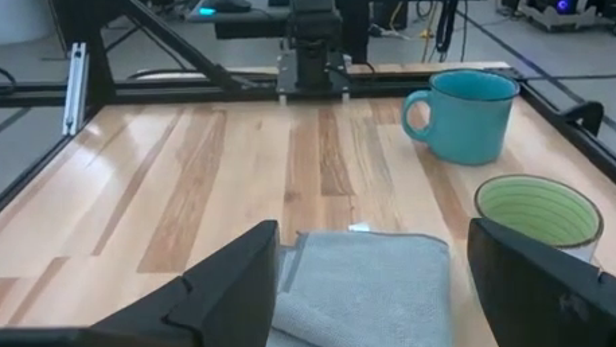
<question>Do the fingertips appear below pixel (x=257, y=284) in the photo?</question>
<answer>No.</answer>
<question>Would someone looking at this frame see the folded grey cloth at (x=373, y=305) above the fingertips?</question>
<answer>No.</answer>
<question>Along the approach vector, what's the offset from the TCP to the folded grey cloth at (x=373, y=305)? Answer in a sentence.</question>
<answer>Depth-wise, along the approach, the folded grey cloth at (x=373, y=305) lies in front of the fingers by 19.3 cm.</answer>
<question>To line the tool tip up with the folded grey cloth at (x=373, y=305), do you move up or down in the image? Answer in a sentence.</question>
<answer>Going by the hand-eye camera, the hand must shift toward the folded grey cloth at (x=373, y=305) down.</answer>
